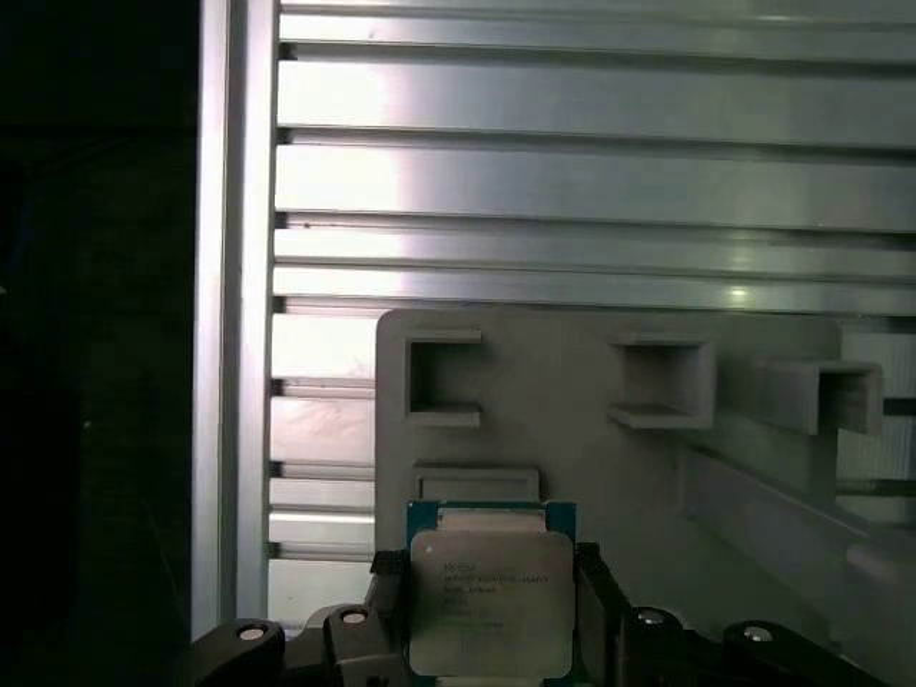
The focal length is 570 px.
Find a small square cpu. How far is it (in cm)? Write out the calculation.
Position in the image: (491, 564)
Opposite edges: (412, 591), (574, 591)
Span in pixels = 574 - 412 = 162 px
Actual span ≈ 4.1 cm
Distance = focal length · actual span / span in pixels = 570 · 4.1 / 162 = 14.4 cm
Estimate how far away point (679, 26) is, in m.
0.266
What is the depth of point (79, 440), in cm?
111.7
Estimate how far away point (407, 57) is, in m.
0.268
